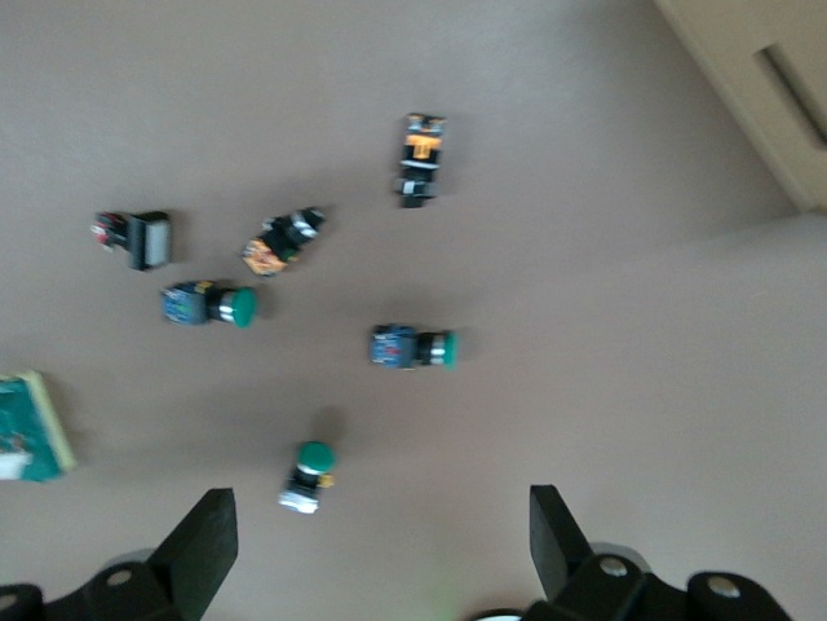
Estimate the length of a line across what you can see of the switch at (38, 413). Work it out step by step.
Actual size: about 12.0 cm
Edges: (38, 373), (38, 481)
Size in the image = 481 - 373 = 108 px
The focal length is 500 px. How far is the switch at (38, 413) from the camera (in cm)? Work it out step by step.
Depth = focal length * actual size / size in the image = 500 * 12.0 / 108 = 55.6 cm
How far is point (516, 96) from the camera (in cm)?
41.4
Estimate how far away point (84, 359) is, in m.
0.518
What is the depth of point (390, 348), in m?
0.469
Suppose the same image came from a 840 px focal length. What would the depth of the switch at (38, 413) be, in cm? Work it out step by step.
Depth = focal length * actual size / size in the image = 840 * 12.0 / 108 = 93.3 cm
